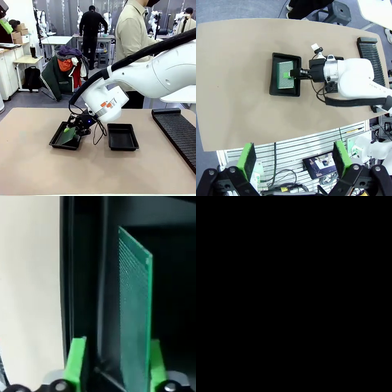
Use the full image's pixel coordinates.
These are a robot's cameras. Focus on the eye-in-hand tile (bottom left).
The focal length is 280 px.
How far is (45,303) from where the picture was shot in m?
0.304

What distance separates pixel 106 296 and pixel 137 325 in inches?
3.02

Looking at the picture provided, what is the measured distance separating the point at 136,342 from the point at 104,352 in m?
0.094

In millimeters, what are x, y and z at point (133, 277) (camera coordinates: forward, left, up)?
(135, -18, 8)

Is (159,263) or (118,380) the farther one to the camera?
(118,380)

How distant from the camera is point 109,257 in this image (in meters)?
0.196

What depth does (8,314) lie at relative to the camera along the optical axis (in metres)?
0.423

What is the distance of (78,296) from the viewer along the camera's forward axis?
202 millimetres

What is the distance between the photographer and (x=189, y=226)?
0.451ft

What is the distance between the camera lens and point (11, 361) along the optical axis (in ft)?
1.636

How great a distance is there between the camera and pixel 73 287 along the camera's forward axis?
0.196 m

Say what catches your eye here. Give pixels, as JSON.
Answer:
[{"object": "BCB", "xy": [136, 311]}]

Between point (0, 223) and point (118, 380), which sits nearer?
point (118, 380)

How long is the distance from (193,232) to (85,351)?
8.4cm

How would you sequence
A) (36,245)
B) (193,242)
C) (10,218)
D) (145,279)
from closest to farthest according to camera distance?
1. (145,279)
2. (193,242)
3. (36,245)
4. (10,218)

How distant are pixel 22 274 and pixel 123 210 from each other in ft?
0.655

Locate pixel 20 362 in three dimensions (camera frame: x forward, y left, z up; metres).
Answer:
(0.449, 0.133, -0.119)

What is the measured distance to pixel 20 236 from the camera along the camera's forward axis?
30.8 centimetres
